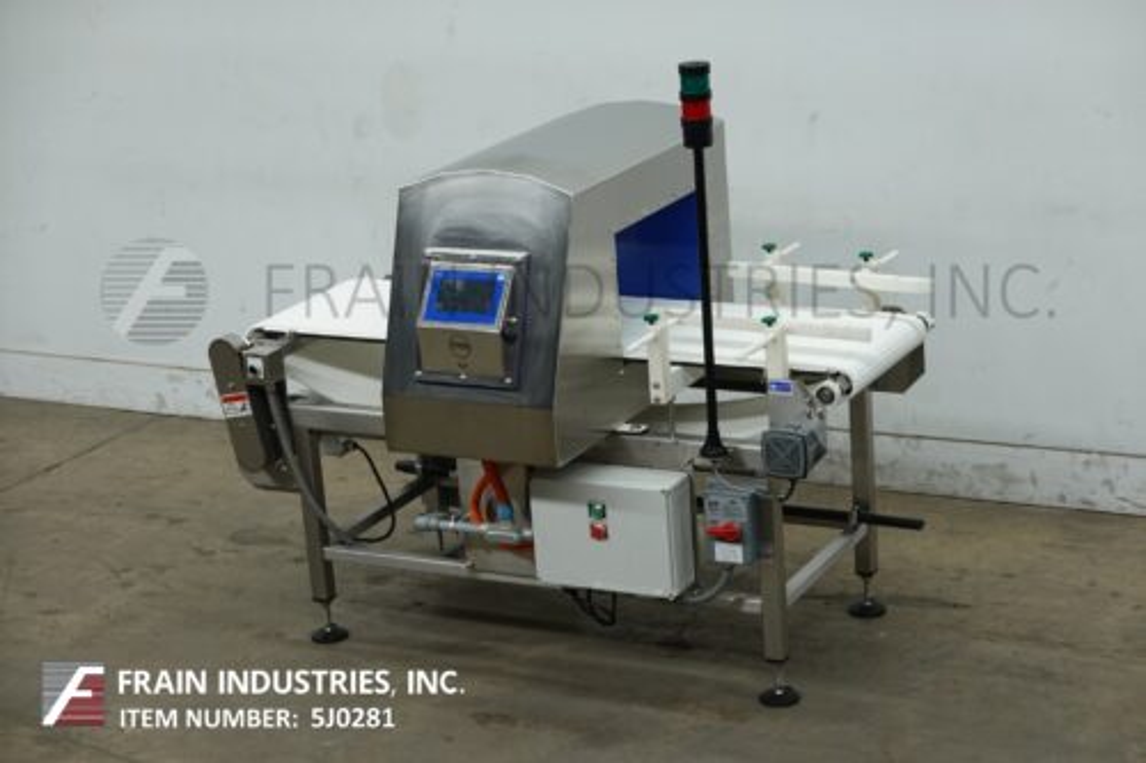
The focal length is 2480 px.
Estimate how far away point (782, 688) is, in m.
5.976
